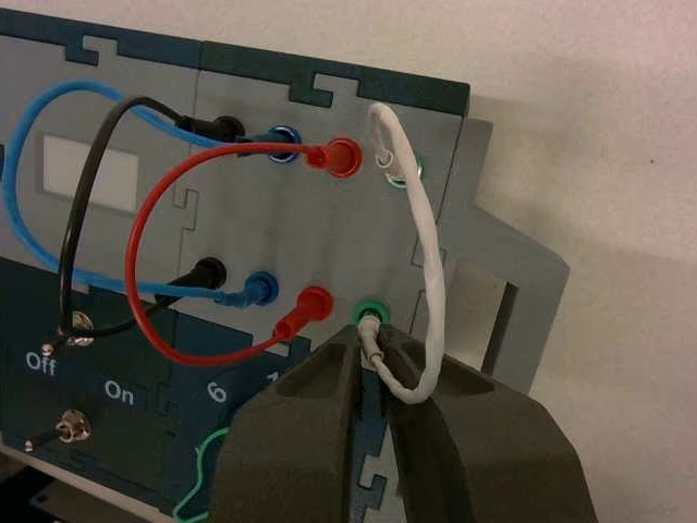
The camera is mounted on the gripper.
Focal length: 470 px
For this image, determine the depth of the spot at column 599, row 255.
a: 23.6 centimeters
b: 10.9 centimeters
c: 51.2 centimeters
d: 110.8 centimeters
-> a
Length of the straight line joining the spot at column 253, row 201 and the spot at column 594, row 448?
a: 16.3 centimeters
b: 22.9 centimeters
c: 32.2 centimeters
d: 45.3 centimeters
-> b
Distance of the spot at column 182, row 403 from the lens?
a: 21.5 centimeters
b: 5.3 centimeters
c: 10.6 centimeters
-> a
